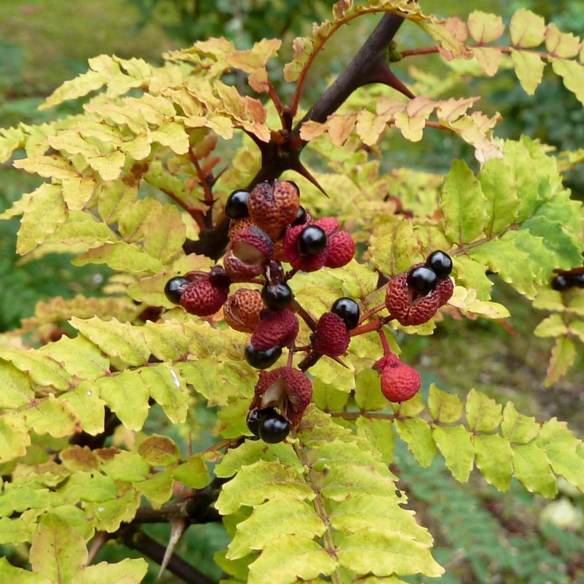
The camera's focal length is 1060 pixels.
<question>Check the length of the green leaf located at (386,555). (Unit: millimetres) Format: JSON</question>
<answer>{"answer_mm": 11}</answer>
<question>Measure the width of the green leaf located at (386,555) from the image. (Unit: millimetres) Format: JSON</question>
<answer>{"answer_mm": 4}</answer>
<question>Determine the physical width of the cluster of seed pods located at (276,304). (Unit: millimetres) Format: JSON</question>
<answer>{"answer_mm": 27}</answer>
